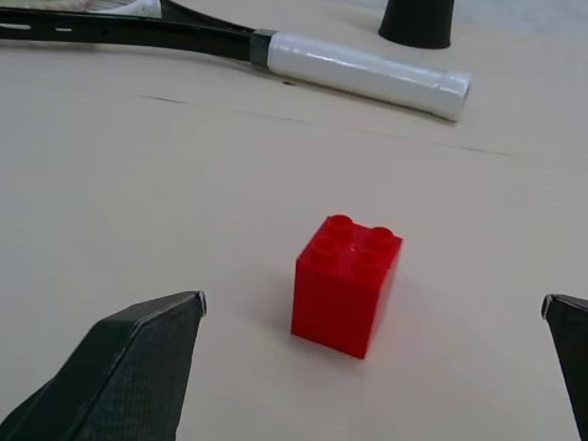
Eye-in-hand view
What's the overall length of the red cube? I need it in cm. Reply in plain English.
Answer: The length of the red cube is about 4.5 cm.
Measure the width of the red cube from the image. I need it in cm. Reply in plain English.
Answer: The width of the red cube is 3.1 cm.
